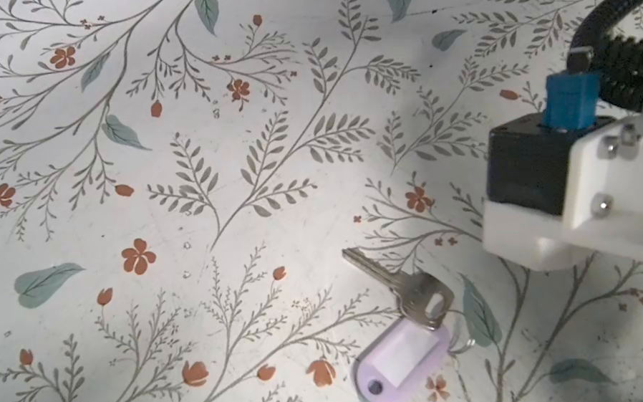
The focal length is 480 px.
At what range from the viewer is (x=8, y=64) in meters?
0.27

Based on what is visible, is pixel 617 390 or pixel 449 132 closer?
pixel 617 390

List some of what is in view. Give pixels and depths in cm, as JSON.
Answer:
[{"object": "lilac tag", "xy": [400, 363], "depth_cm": 21.2}, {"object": "keys", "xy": [413, 294], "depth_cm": 23.0}]

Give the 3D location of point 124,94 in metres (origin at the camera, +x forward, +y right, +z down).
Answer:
(0.266, -0.113, -0.056)

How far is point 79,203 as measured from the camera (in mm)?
231

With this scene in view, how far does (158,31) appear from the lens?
290mm

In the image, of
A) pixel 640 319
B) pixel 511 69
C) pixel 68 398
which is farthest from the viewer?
pixel 511 69

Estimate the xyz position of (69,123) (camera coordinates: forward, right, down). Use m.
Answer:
(0.253, -0.140, -0.040)

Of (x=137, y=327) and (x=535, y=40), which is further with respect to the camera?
(x=535, y=40)

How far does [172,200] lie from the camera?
23.9cm

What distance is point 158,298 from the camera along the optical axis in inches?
8.44

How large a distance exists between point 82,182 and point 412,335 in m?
0.18

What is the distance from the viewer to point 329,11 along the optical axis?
1.023ft

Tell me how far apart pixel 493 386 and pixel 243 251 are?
4.88 inches

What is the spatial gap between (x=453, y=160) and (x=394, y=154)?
0.03 metres

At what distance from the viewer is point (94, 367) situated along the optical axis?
196 millimetres

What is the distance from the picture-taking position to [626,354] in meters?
0.23

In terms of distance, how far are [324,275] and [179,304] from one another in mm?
70
